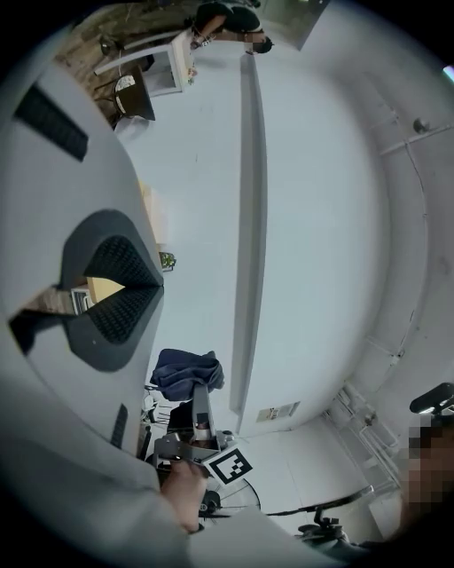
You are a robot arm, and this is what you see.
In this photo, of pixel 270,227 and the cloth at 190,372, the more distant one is pixel 270,227.
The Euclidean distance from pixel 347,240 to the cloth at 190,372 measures 1350 mm.
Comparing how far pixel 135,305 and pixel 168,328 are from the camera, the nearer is pixel 135,305.
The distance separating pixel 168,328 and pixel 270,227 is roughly 1122 mm.
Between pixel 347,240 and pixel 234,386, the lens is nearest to pixel 347,240.
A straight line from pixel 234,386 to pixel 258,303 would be 1041 mm long.
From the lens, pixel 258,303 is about 963 mm away.
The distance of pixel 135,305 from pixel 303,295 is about 1066 mm.
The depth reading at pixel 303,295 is 929 mm.
